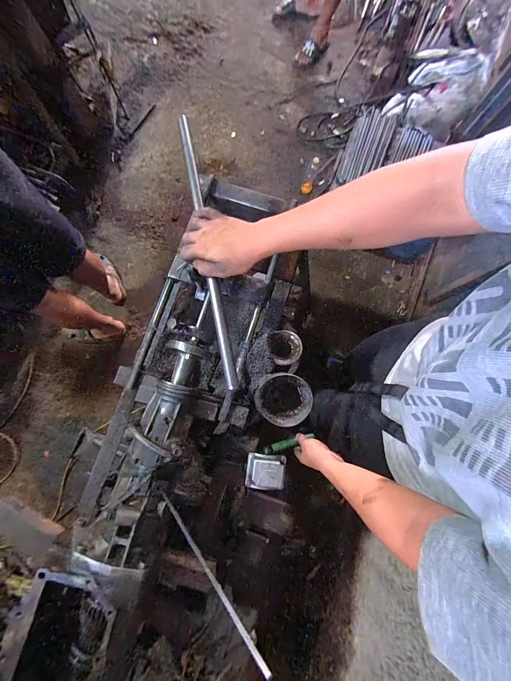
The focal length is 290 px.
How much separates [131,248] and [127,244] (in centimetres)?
3.0

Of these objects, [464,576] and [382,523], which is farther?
[382,523]

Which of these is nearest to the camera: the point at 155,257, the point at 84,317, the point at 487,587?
the point at 487,587

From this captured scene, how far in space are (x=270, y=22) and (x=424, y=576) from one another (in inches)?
97.74

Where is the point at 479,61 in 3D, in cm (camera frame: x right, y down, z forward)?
(102.6, -127.9, 134.0)

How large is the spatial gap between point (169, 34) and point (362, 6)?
1.138 m

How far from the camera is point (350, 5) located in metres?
1.704

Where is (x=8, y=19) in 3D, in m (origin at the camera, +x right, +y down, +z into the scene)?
(-0.900, -1.172, 1.069)

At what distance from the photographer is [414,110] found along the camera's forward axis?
1.308 metres

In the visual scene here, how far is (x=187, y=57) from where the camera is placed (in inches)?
65.56

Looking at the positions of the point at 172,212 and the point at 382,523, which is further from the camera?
the point at 172,212

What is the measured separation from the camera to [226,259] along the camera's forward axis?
0.426m

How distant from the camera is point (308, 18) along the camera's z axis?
1698 mm

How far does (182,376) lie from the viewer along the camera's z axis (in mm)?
566

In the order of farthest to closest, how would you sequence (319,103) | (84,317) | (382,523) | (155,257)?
(319,103)
(155,257)
(84,317)
(382,523)

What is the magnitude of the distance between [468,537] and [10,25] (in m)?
1.920

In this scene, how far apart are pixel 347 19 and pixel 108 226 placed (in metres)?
1.823

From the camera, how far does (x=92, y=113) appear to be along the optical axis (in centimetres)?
141.4

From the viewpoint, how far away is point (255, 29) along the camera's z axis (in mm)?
1731

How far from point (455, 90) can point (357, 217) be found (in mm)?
1625

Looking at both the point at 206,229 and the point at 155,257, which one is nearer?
the point at 206,229

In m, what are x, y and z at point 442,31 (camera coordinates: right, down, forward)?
(1.041, -1.721, 1.633)

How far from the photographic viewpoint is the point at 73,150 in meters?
1.415
